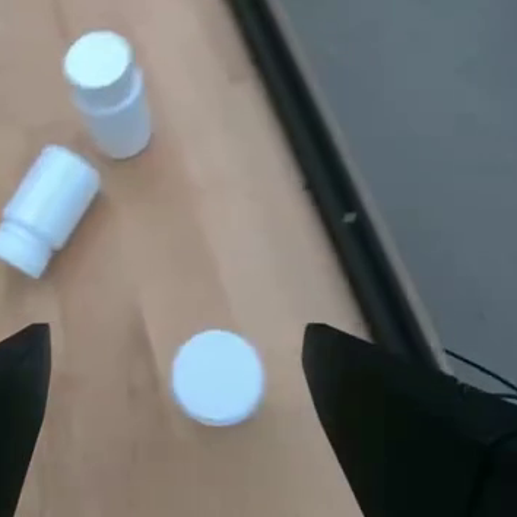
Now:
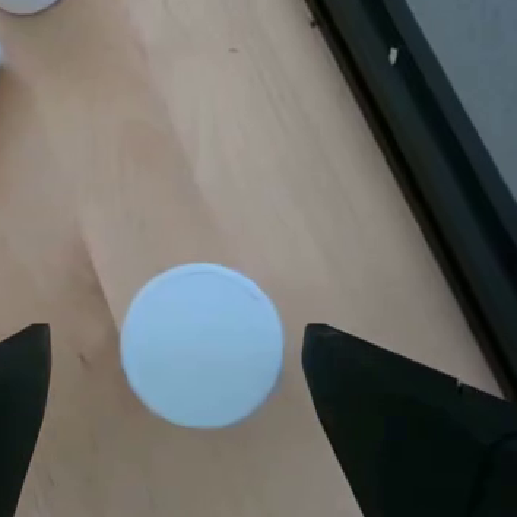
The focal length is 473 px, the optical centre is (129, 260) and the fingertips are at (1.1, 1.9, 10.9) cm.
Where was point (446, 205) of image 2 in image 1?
[374, 312]
